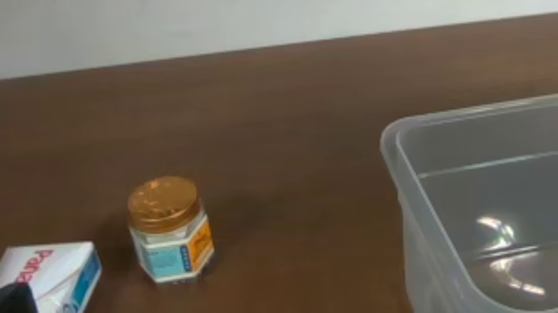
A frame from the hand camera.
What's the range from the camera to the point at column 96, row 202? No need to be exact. 0.43m
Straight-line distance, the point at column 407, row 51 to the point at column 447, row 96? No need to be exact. 0.10m
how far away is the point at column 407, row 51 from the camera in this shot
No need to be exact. 0.58m
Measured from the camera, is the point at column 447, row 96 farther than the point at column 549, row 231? Yes
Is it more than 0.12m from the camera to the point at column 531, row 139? Yes
